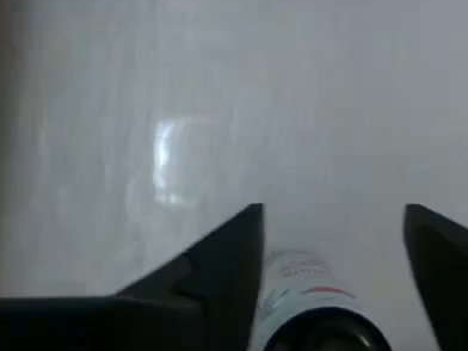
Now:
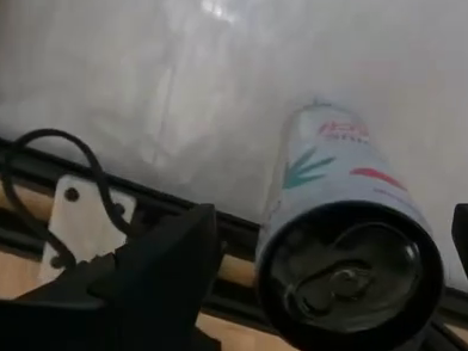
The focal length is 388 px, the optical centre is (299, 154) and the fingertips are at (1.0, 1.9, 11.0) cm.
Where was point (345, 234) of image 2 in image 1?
[312, 337]
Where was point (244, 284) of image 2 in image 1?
out of view
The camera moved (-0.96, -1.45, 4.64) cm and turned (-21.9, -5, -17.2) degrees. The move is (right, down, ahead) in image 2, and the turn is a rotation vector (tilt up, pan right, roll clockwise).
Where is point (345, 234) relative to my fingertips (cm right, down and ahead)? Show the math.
Match in image 1: (312, 337)
Lens distortion: small
With the camera's turn undone = (312, 337) rotated by (21.9, 5, 17.2) degrees = (314, 180)
Disparity in y = 180 - 234 = -54 px
Pixels from centre = 180 - 154 = 26 px
Depth = (focal length * move down - pixels from centre * move ahead) / disparity = (388 * (-1.45) - 26 * 4.64) / (-54) = (-562.6 - 120.64) / (-54) = -683.24 / (-54) = 12.7 cm
Right of the camera = (x - centre x) * depth / focal length = (345 - 299) * 12.7 / 388 = 1.5 cm
Down from the camera = (y - centre y) * depth / focal length = (234 - 154) * 12.7 / 388 = 2.6 cm
Offset = (right, down, depth) - fingertips = (1.5, 2.6, 12.7) - (1.0, 1.9, 11.0) = (0.5, 0.7, 1.7) cm
Would closing now pinch that exact spot? maybe
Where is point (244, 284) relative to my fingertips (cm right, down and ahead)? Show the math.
Match in image 1: out of view, so can't triangulate
Depth: about 27.2 cm
Right of the camera = (x - centre x) * depth / focal length = (244 - 299) * 27.2 / 388 = -3.9 cm
Down from the camera = (y - centre y) * depth / focal length = (284 - 154) * 27.2 / 388 = 9.1 cm
Offset = (right, down, depth) - fingertips = (-3.9, 9.1, 27.2) - (1.0, 1.9, 11.0) = (-4.9, 7.2, 16.2) cm
Would closing now pinch that exact spot? no
